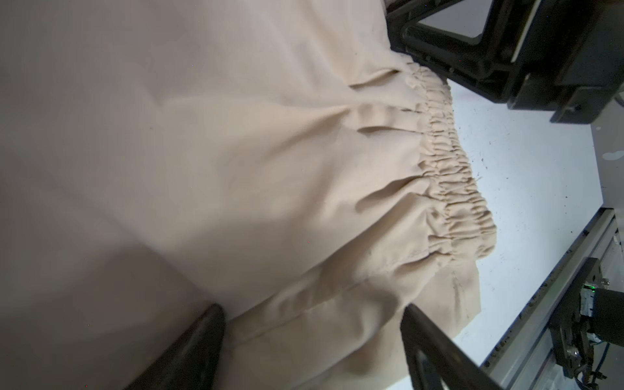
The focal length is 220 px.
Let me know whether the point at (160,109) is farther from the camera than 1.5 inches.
yep
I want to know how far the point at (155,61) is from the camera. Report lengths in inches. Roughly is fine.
about 3 inches
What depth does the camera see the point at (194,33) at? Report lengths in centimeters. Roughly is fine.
about 8 centimeters
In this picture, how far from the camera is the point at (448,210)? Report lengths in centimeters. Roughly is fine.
about 13 centimeters
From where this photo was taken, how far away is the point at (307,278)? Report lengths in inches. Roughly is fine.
about 4 inches
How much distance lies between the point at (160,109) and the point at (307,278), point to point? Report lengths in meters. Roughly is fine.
about 0.09 meters
